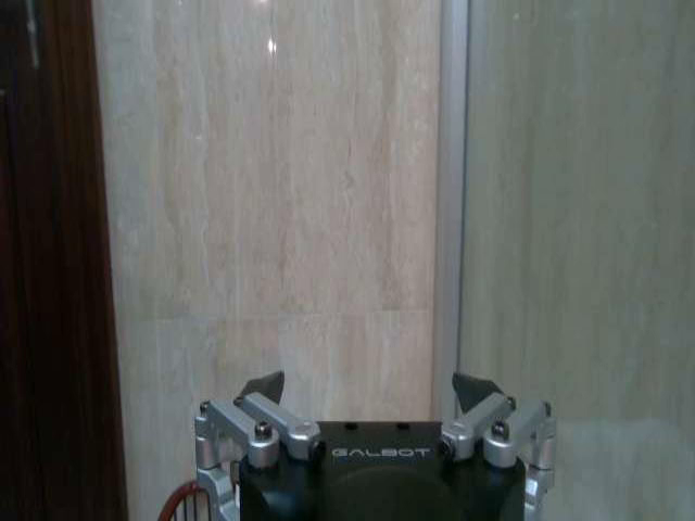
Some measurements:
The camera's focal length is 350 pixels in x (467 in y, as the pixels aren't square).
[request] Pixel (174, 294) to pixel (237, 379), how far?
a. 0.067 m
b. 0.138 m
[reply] b
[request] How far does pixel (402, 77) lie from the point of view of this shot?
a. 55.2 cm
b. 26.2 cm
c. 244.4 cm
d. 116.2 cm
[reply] a
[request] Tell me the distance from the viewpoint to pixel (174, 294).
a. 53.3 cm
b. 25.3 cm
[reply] a
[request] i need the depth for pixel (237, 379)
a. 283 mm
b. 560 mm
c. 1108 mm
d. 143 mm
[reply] b
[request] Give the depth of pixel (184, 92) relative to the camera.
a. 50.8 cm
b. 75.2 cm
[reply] a
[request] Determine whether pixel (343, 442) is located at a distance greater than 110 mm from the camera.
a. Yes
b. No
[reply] a
